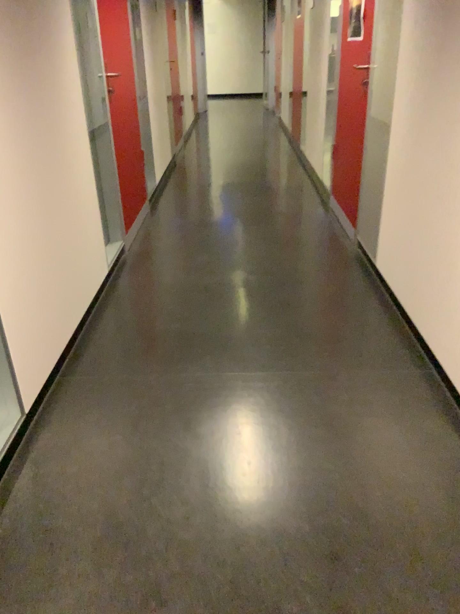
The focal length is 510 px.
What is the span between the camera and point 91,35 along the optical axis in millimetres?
2854

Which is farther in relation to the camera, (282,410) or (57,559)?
(282,410)

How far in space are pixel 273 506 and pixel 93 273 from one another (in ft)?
5.12

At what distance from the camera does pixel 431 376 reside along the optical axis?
2.02m

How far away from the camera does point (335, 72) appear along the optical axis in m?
3.86

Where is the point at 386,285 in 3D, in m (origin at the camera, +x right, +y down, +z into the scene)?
(0.80, -0.08, 2.60)

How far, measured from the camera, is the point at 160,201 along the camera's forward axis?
443 centimetres

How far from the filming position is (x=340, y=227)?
360 cm

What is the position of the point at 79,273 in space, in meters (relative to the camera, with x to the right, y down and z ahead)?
(-0.69, -0.12, 2.35)

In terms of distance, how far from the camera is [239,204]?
4371 millimetres

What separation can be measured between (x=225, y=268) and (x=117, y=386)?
1.24 m

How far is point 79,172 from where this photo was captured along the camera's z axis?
7.97 feet

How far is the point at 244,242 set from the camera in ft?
11.4

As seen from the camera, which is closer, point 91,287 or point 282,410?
point 282,410

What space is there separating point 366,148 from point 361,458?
6.41 ft

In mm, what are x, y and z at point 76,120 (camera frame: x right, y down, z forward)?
(-721, -853, 2428)

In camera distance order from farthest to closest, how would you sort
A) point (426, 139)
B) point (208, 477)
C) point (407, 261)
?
point (407, 261), point (426, 139), point (208, 477)

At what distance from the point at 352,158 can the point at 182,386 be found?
2050 mm

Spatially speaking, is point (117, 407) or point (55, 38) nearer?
point (117, 407)

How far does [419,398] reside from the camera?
1894 millimetres

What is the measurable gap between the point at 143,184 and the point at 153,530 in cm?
310

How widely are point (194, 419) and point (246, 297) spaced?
3.29ft

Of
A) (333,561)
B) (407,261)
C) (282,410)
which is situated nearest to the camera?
(333,561)
